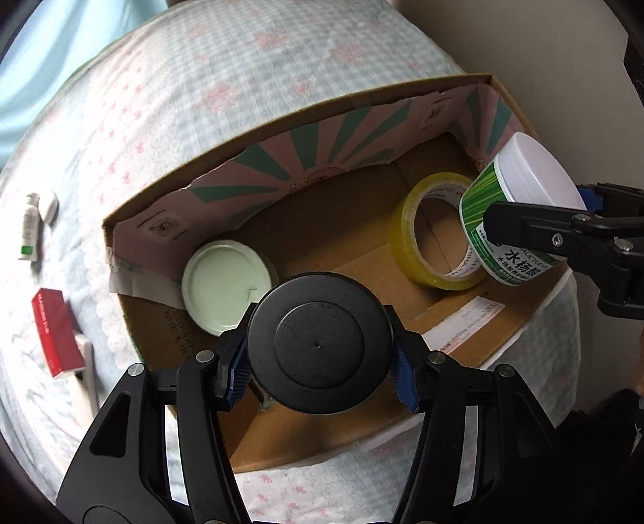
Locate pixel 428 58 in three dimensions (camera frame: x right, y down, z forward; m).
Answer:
(0.150, -0.266, 0.253)

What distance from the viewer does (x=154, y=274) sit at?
0.466 feet

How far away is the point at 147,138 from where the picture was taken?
8.61 inches

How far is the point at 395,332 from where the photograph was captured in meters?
0.09

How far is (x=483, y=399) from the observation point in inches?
2.27

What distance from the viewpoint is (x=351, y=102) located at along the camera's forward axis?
129 millimetres

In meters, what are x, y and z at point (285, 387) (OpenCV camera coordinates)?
(-0.012, 0.047, 0.073)

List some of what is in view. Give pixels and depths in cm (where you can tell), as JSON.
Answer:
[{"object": "green label", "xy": [26, 250]}, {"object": "open brown cardboard box", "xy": [306, 113], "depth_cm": 12.4}, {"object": "small red rectangular carton", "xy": [56, 335]}, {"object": "pale green lid", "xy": [226, 282], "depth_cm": 16.3}, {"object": "round black-lidded jar", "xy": [320, 343], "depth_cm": 7.7}]

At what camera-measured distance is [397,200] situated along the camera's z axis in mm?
219

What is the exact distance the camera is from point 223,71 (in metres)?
0.23

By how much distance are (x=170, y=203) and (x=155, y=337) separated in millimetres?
83

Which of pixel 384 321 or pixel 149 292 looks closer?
pixel 384 321

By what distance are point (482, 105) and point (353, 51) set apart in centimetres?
18.4

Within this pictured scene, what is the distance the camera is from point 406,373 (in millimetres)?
75

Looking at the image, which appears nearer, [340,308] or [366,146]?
[340,308]

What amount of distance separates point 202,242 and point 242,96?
0.17m

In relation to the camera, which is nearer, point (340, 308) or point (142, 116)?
point (340, 308)

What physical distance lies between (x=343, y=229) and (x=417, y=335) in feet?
0.45
